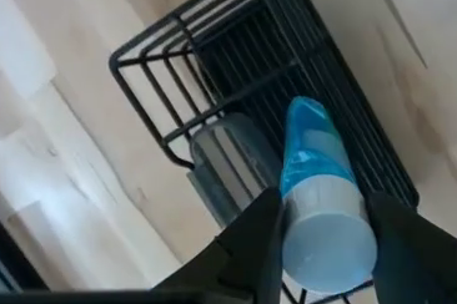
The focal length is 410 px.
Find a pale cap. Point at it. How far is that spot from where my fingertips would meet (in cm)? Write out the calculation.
Where the fingertips would meet: pixel (324, 207), depth ≈ 11.0 cm
Pale cap: pixel (315, 190), depth ≈ 9.6 cm
Ahead = object depth - fingertip depth = 9.6 - 11.0 = -1.4 cm
Right of the fingertips ≈ -0.3 cm
Down from the fingertips ≈ -0.6 cm
Straight-line distance = √(ahead² + right² + down²) = √((-1.4)² + (-0.3)² + (-0.6)²) = 1.6 cm
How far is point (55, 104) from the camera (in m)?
0.298
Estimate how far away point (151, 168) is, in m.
0.297
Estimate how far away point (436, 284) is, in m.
0.062
